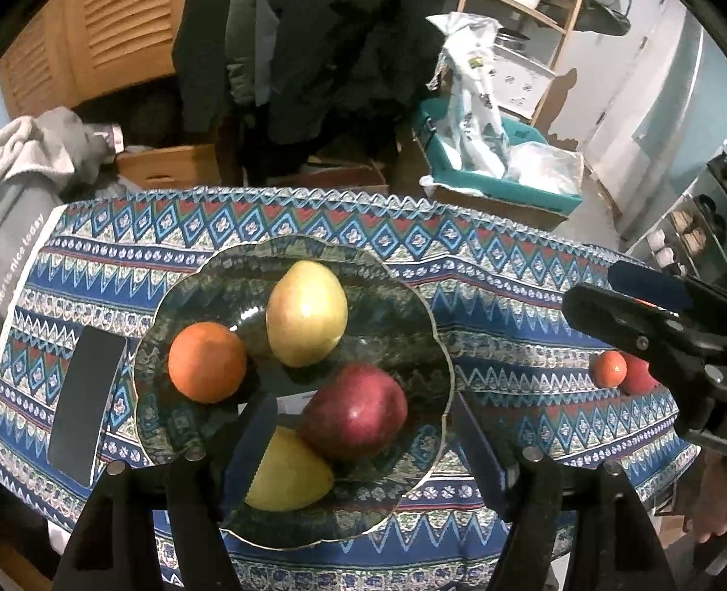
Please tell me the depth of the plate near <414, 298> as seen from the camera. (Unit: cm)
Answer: Approximately 23.5cm
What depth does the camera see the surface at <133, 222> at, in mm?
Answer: Approximately 274mm
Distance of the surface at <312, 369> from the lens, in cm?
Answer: Approximately 25.0cm
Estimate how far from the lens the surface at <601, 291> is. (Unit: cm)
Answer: Approximately 8.6cm
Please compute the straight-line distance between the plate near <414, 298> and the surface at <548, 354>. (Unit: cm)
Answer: Approximately 18.8cm
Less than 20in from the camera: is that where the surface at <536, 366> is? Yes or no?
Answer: Yes
